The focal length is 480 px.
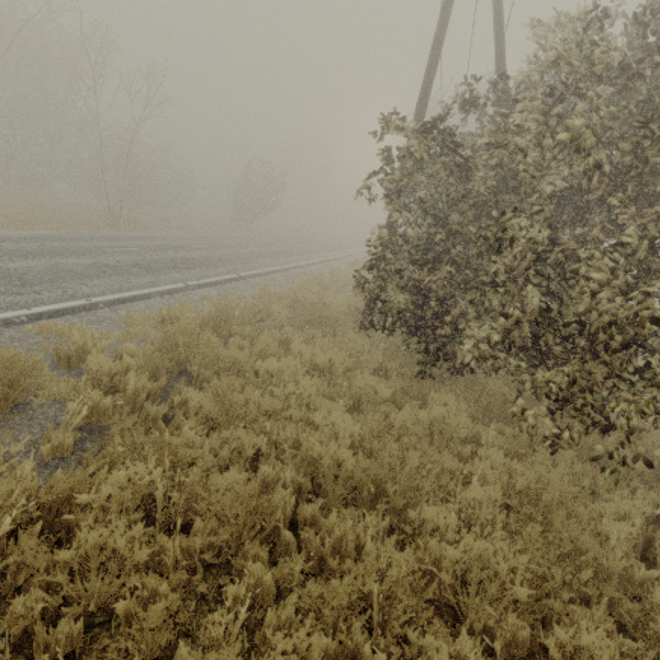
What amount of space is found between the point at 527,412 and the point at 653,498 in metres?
2.21

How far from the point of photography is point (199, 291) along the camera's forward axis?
42.3ft

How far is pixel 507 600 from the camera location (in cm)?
354

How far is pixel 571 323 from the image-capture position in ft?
15.2

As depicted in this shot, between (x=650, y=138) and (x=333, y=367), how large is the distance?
5319 millimetres

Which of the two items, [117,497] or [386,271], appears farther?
[386,271]

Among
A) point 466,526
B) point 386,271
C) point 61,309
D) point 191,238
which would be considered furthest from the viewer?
point 191,238

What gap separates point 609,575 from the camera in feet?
13.3

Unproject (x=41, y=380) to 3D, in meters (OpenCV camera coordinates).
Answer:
(-3.01, 0.50, 5.65)

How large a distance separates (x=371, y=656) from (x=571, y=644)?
1.30m

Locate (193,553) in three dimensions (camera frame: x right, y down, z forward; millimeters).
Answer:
(-985, 1642, 3912)

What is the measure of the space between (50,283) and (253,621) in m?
8.90

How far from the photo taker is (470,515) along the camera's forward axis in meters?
4.49

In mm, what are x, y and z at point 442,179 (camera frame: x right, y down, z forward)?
(1838, -2449, 7504)

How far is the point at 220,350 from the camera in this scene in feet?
24.0

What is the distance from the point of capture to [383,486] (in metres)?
4.48

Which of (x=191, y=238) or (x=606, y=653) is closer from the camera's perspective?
(x=606, y=653)

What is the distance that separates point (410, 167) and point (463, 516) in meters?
5.04

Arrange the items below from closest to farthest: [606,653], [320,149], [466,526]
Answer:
[606,653]
[466,526]
[320,149]

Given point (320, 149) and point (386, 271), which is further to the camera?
point (320, 149)

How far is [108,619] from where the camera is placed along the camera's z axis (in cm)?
344

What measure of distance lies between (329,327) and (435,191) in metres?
3.92

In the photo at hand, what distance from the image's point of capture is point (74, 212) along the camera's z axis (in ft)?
88.2
